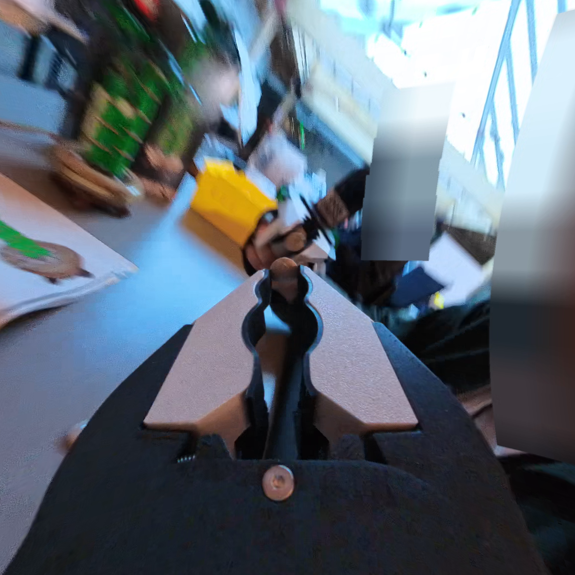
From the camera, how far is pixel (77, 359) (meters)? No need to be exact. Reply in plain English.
That's 0.2 m.
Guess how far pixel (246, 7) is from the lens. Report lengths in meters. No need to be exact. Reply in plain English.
Roughly 5.0 m.
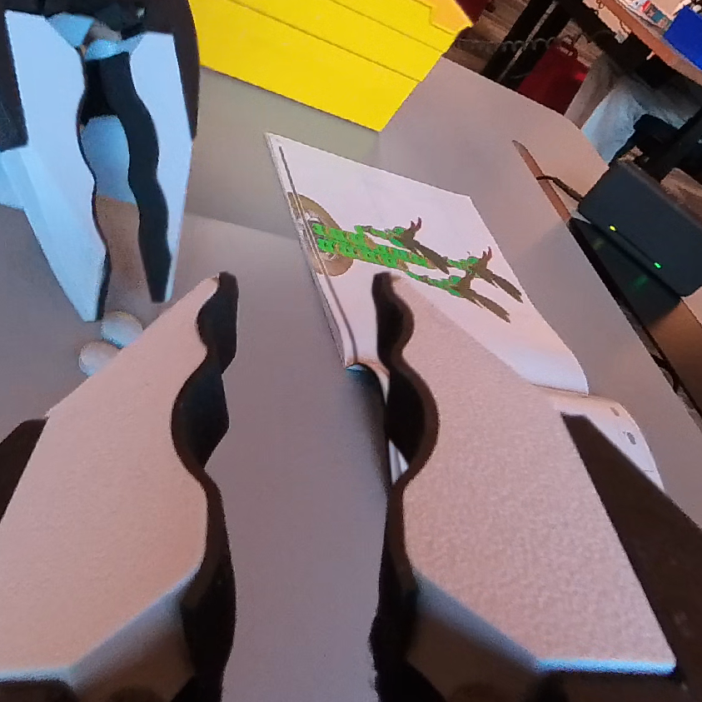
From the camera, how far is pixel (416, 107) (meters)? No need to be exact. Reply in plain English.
That's 0.6 m.
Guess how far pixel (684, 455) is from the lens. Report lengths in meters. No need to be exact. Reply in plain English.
Roughly 0.4 m.
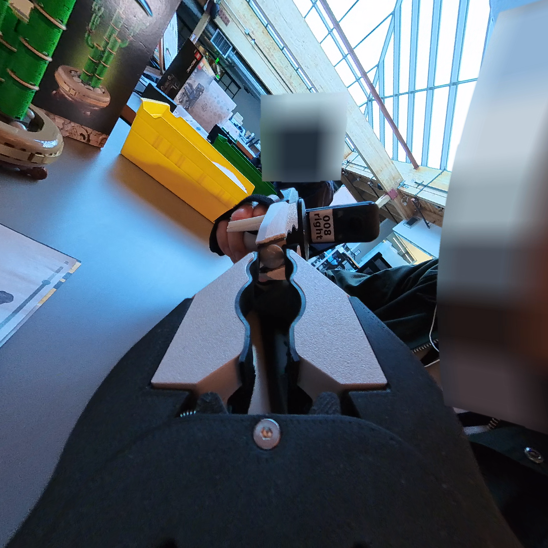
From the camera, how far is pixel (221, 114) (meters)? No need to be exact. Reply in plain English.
That's 1.4 m.
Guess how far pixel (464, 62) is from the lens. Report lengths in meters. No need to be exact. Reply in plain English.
Roughly 4.1 m.
